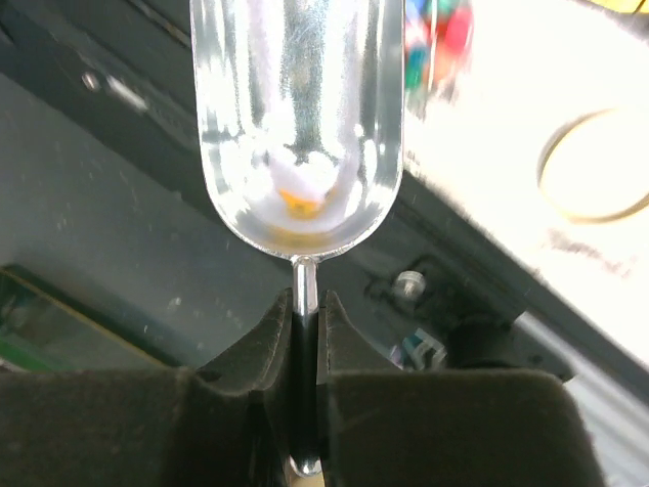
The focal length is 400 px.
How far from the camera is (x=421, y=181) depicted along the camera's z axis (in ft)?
1.086

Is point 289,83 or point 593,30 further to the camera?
point 593,30

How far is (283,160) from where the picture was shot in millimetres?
112

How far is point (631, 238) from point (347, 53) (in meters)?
0.322

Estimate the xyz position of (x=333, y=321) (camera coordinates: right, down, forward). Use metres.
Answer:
(0.002, 0.021, 0.105)

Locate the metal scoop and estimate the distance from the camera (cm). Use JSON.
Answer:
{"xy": [299, 121], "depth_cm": 11.0}

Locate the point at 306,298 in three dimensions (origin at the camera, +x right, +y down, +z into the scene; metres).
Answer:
(-0.005, 0.016, 0.117)

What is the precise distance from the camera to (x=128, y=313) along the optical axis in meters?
0.492

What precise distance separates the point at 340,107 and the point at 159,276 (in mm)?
396

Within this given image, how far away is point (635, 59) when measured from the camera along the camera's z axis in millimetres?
257

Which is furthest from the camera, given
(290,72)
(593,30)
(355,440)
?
(593,30)

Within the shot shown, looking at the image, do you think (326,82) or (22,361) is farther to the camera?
(22,361)

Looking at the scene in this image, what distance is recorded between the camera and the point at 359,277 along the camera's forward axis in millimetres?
391

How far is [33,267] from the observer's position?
1.595 ft

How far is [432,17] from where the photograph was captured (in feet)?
0.800

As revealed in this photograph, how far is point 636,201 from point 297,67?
0.312 m

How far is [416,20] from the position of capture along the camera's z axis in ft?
0.799

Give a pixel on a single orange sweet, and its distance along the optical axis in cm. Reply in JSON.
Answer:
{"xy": [299, 201], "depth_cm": 11.4}

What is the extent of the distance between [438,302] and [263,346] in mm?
322
